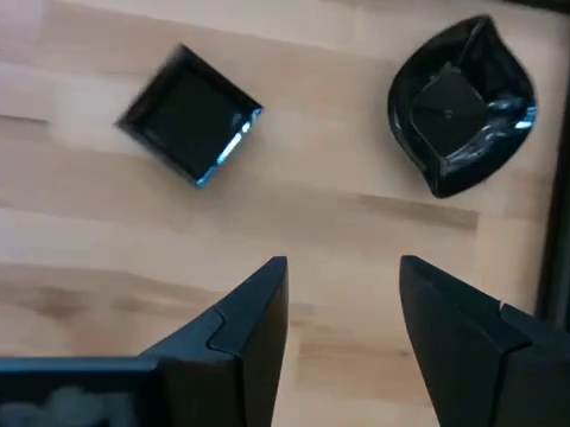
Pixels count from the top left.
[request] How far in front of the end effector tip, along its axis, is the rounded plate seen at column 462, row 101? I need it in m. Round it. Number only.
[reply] 0.14
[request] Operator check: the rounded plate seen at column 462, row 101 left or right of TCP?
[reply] right
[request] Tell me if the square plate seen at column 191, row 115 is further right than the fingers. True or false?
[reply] false
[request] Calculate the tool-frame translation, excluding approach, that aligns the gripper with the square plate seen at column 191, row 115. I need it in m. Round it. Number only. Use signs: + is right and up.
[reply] [-0.09, 0.03]
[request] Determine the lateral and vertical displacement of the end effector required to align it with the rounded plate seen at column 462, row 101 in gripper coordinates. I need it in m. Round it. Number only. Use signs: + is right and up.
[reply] [0.08, 0.04]
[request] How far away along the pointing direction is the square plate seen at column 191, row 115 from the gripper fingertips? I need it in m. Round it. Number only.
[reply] 0.14
